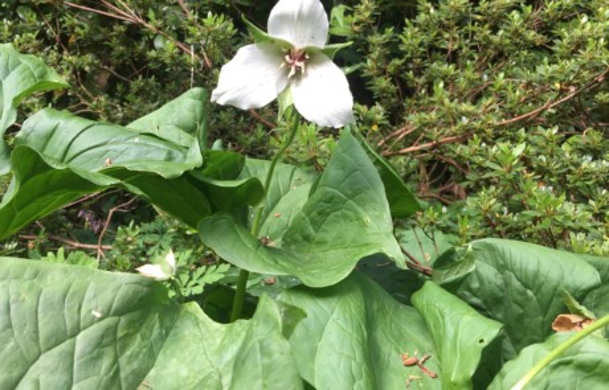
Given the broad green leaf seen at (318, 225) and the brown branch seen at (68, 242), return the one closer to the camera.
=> The broad green leaf is closest.
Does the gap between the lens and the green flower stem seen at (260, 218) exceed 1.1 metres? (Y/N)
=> N
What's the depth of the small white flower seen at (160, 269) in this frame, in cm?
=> Somewhere near 64.8 centimetres.
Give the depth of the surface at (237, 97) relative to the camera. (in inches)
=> Depth: 22.7 inches.
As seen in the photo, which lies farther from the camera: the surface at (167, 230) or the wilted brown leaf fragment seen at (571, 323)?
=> Farther: the surface at (167, 230)
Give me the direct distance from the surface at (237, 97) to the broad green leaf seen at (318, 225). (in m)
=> approx 0.090 metres
